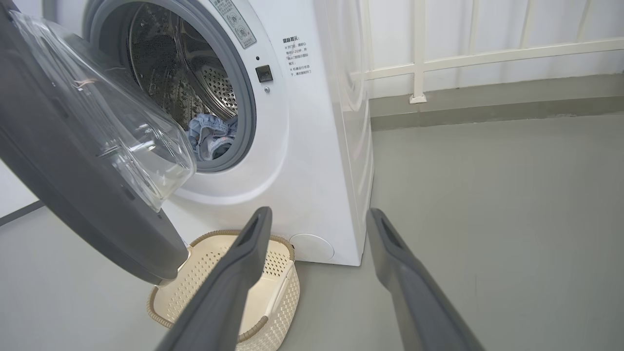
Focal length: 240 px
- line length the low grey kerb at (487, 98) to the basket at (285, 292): 1.043 meters
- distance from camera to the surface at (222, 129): 0.469 meters
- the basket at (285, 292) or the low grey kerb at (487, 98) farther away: the low grey kerb
